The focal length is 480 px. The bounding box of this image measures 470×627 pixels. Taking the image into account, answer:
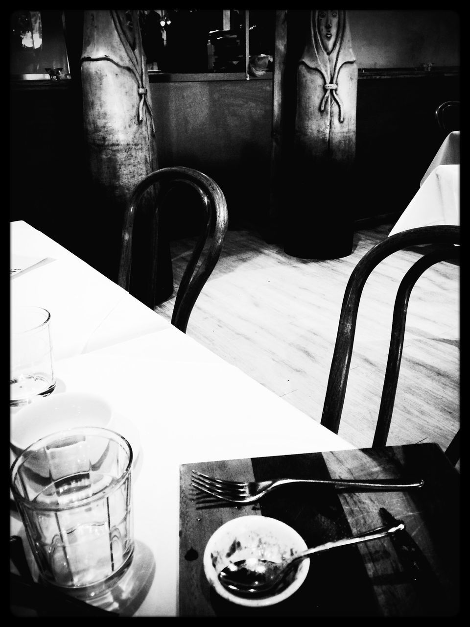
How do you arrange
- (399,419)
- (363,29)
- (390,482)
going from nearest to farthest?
(390,482), (399,419), (363,29)

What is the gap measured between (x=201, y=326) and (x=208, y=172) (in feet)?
6.75

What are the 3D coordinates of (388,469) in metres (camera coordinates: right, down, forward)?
(0.18, 0.18, 0.56)

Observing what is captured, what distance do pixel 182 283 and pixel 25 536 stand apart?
87 cm

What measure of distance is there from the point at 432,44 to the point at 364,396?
6.47m

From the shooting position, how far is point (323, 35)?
3.10 m

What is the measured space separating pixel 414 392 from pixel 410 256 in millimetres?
1858

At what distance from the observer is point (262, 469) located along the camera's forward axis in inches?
21.9

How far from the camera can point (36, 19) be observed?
510cm

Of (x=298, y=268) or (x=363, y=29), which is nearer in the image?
(x=298, y=268)

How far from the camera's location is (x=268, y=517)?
0.47 metres

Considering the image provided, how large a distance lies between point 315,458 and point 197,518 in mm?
160

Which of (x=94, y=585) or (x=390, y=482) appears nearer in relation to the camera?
(x=94, y=585)

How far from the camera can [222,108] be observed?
405 centimetres

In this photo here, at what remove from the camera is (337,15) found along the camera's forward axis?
10.2 feet

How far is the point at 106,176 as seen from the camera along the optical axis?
8.35 ft

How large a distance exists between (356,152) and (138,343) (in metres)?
3.91

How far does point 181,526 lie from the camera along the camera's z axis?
1.59 feet

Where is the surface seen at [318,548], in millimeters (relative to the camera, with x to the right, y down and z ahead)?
(74, 208, 426)

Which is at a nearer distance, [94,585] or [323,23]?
[94,585]

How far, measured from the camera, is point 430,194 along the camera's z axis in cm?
264

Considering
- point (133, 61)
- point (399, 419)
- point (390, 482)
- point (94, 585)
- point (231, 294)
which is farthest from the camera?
point (231, 294)

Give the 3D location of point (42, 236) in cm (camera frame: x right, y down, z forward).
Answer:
(-59, -23, 147)
